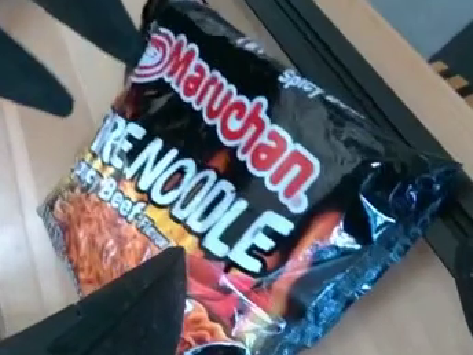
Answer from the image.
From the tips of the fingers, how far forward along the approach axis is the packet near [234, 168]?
2.8 centimetres
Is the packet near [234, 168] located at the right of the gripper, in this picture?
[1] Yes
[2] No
[2]
